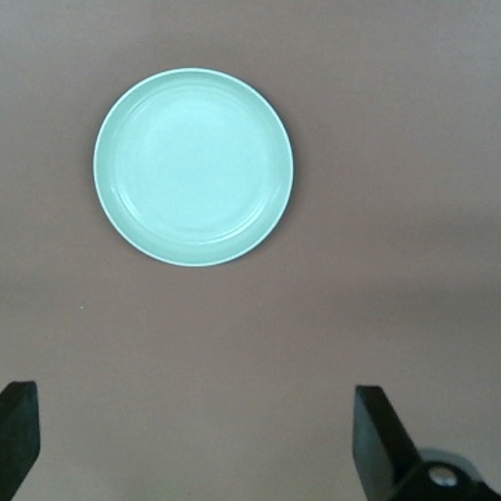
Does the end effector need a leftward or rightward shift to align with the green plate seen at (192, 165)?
Left
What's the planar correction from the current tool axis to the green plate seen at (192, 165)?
Left 0.031 m, then up 0.051 m
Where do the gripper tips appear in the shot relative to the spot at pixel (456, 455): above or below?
Above
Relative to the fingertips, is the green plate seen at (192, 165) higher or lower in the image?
Higher
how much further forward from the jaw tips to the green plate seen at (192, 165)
0.398 m
